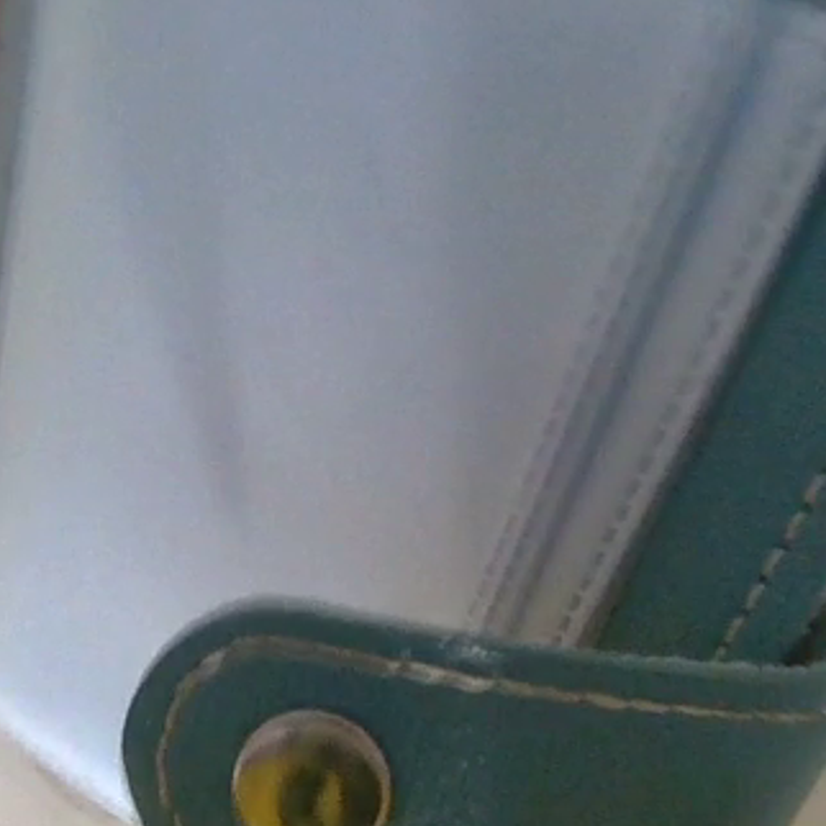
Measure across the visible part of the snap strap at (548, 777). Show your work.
Physical span ≈ 4.5 cm
Edges: (126, 776), (816, 779)
Span in pixels = √((816 - 126)² + (779 - 776)²) = 690 px
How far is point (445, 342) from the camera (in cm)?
8.0
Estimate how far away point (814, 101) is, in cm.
6.3
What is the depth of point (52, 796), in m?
0.14
